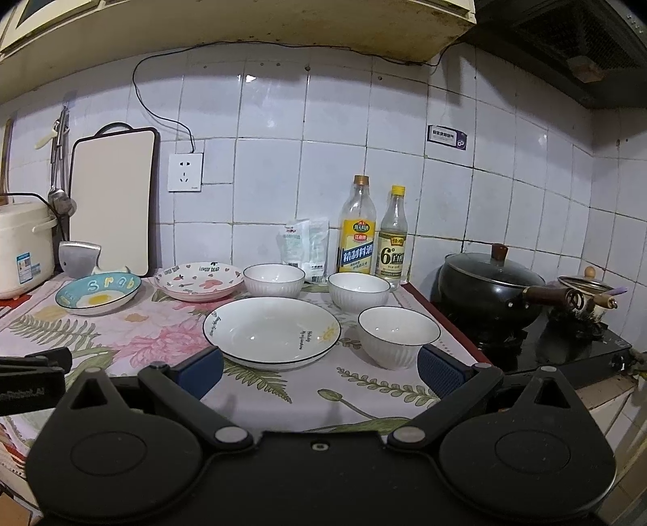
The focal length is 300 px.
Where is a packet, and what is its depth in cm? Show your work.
Pixel: (302, 240)
Opposite edges: (280, 250), (327, 250)
Apparent span = 327 − 280 = 47 px
Actual span ≈ 10.7 cm
Depth = focal length × actual span ÷ apparent span = 300 × 10.7 ÷ 47 = 68.3 cm
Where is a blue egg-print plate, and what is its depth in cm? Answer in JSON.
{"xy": [95, 294], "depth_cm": 51.3}
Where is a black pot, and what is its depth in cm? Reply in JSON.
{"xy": [488, 289], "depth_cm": 50.7}
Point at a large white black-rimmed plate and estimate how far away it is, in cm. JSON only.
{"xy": [259, 333], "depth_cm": 45.8}
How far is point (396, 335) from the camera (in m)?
0.438
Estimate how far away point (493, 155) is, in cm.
67.7
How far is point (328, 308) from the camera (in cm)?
58.2
